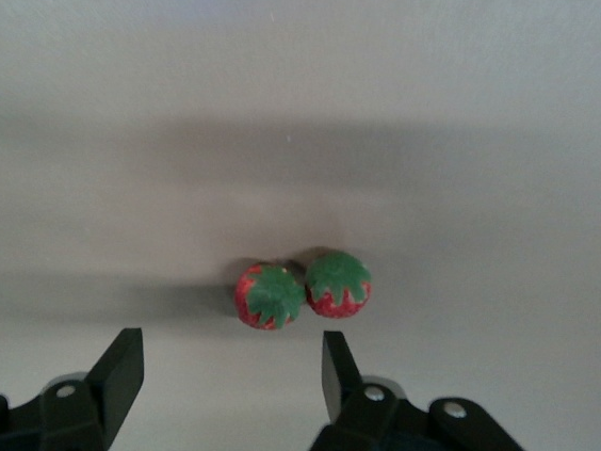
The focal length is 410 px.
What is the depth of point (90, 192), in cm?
17.7
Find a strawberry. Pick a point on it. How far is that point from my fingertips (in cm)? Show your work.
Where the fingertips would meet: at (235, 347), depth: about 16.4 cm
Strawberry: at (267, 295), depth: about 18.2 cm
Forward = object depth - fingertip depth = 18.2 - 16.4 = 1.8 cm
Right of the fingertips: about 1.3 cm
Down from the fingertips: about -1.6 cm
Straight-line distance = sqrt(forward^2 + right^2 + down^2) = sqrt(1.8^2 + 1.3^2 + (-1.6)^2) = 2.7 cm
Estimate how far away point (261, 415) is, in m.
0.225
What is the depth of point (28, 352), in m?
0.197
